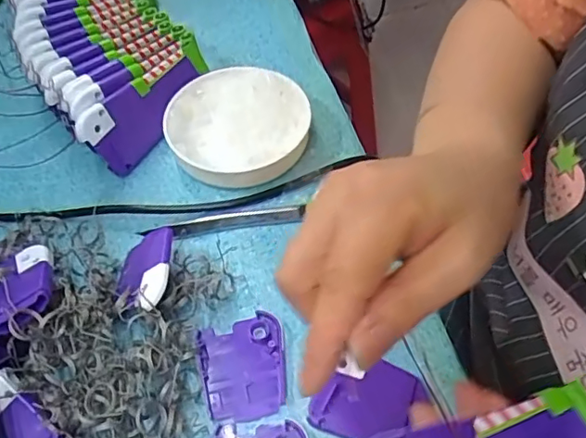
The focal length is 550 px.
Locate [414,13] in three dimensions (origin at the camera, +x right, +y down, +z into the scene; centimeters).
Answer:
(33.4, -56.6, 157.1)

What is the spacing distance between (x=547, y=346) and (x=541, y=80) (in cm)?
15.7

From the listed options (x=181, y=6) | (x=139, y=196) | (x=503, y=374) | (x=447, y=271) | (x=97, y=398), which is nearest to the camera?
(x=447, y=271)

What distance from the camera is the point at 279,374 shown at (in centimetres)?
32.5

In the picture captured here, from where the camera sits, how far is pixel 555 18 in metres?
0.333

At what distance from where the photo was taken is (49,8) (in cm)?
45.1

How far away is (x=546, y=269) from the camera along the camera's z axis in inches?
12.65

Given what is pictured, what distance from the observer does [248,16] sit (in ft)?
1.703

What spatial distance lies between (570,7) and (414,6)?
1.346 meters

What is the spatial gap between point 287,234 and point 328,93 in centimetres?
13.7

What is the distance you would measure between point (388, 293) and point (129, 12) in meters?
0.369

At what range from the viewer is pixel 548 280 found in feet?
1.063

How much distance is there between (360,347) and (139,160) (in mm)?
275

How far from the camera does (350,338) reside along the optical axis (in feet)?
0.653

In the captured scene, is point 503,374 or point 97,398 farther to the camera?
point 503,374

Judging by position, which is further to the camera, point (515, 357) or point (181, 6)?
point (181, 6)

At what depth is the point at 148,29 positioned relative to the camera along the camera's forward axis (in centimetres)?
45.2

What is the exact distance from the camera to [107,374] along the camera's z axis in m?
0.290

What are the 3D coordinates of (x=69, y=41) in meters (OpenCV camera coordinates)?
(-0.176, -0.140, 0.429)

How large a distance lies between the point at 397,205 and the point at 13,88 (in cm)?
35.9

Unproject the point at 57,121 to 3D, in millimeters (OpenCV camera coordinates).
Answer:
(-177, -73, 405)

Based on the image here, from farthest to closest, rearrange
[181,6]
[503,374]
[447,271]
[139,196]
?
[181,6] > [139,196] > [503,374] > [447,271]
